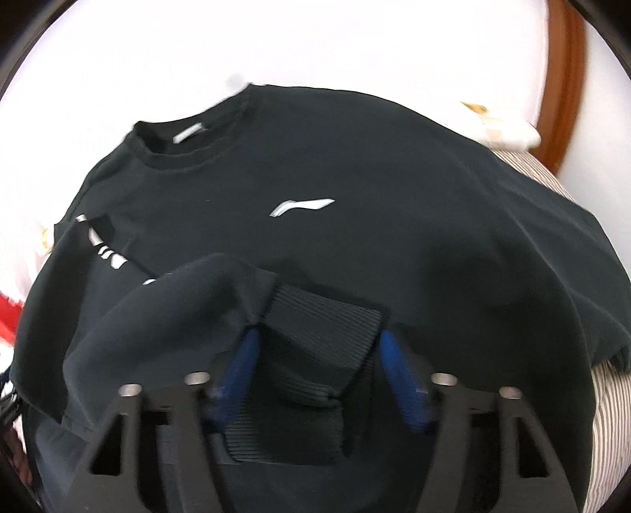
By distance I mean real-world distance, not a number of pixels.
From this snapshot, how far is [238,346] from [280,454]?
0.051 metres

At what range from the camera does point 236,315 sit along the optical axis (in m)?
0.116

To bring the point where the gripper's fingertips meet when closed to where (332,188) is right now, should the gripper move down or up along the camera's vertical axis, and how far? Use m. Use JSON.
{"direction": "up", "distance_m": 0.090}

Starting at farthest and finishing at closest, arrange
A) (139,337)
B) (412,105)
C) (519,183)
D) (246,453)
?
(412,105) > (519,183) > (139,337) > (246,453)

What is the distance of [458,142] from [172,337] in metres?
0.259

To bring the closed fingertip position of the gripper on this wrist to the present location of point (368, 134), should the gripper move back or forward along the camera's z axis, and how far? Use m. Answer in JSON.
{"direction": "forward", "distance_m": 0.051}

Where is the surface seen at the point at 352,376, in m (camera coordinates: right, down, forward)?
(0.014, 0.051, 0.102)

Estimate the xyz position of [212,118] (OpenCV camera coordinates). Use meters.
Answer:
(-0.124, -0.166, 0.222)

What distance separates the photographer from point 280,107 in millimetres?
205

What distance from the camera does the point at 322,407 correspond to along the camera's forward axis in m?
0.096

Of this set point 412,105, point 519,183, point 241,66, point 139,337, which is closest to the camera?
point 139,337

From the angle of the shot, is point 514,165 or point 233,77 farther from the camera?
point 233,77

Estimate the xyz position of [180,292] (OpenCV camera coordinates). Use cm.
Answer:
(-6.9, 1.4, 10.5)

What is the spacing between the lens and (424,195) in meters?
0.154

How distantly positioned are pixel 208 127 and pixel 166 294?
208 millimetres

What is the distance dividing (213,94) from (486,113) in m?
0.354

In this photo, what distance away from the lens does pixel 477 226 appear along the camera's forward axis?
140 mm

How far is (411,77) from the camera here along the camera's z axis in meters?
0.246

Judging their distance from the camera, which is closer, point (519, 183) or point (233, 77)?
point (519, 183)

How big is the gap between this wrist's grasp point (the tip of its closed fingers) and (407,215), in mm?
89

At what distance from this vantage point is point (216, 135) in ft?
0.687

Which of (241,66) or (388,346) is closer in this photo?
(388,346)

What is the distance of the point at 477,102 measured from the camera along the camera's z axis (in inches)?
9.12

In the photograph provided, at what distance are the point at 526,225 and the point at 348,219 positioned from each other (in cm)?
14.1

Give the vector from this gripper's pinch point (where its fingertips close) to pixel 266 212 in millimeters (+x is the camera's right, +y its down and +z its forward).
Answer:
(-39, -72, 32)

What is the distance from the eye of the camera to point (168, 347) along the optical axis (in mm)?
102

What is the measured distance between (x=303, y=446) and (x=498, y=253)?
0.520ft
